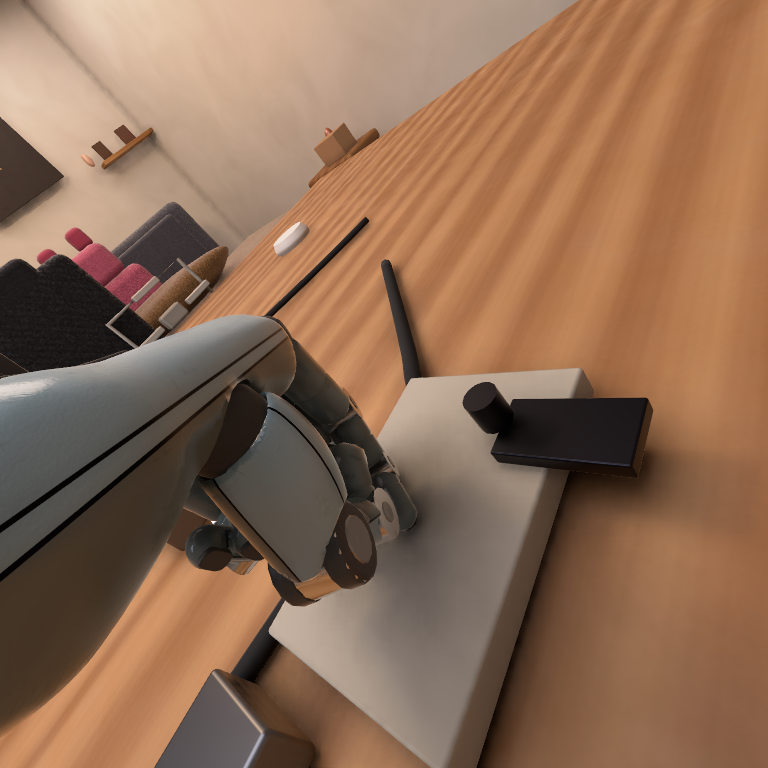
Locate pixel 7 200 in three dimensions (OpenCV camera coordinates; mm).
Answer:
(-2464, -1201, 2859)

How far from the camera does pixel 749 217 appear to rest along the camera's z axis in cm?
22.6

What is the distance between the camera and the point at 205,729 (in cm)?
18.1

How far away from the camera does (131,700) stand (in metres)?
0.271

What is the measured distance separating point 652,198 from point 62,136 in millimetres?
4106

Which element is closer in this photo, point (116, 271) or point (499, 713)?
point (499, 713)

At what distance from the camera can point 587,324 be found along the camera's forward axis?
246 mm

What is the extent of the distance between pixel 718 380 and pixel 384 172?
85.3 centimetres

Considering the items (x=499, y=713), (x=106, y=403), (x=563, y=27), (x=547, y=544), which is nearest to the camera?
(x=106, y=403)

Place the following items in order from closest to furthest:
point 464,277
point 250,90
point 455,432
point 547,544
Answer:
point 547,544
point 455,432
point 464,277
point 250,90

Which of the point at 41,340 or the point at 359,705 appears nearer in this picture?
the point at 359,705

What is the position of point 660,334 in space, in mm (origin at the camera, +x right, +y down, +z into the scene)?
(134, -24, 211)

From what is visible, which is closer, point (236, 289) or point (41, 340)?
point (236, 289)

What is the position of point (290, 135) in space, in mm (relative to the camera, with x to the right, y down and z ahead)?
(-606, -1611, 2833)

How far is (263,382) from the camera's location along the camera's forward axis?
12.0 cm

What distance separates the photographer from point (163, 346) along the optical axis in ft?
0.322

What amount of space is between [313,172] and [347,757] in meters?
3.271

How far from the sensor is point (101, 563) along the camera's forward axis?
5.8 cm

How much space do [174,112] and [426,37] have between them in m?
2.086

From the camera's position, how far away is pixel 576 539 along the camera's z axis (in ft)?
0.561

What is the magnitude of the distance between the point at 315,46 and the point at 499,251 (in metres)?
2.590

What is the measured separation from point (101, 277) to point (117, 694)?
251.3 cm

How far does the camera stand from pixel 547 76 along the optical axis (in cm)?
63.3
